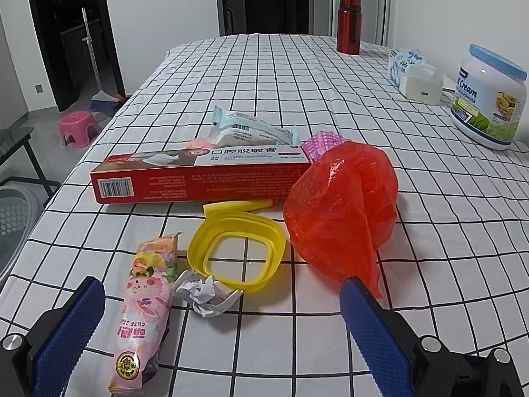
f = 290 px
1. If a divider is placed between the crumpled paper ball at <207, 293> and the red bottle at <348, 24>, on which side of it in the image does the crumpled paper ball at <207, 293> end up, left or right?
left
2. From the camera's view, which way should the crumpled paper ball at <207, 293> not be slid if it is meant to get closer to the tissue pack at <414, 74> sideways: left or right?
left
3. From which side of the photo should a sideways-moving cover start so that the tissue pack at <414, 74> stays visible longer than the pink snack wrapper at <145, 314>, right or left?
left
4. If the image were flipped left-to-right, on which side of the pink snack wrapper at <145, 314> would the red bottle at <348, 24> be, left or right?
left
